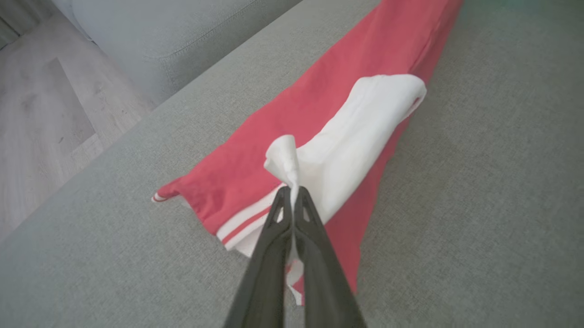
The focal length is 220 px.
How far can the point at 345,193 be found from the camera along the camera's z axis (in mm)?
112

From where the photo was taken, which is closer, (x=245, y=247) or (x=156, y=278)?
(x=245, y=247)

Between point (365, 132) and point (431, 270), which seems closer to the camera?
point (365, 132)

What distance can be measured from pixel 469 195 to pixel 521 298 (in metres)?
0.071

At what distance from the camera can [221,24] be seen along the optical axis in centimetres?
47.5

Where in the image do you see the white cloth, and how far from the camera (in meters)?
[360, 132], 0.126 meters

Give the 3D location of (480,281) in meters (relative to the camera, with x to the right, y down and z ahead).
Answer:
(0.121, 0.070, 0.138)

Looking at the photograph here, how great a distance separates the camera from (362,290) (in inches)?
5.71

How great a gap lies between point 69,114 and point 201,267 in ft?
4.596

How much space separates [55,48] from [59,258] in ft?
7.673

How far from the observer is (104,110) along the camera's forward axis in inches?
39.45

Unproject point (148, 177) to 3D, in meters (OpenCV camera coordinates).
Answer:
(-0.149, 0.004, 0.229)

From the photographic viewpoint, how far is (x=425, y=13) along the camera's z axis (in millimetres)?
210

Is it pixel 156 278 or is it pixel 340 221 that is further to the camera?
pixel 156 278

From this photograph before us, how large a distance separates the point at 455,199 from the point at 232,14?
55.3cm

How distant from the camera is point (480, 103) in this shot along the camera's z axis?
0.629ft

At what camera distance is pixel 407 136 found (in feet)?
0.620

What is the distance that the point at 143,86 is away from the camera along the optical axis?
1.907ft
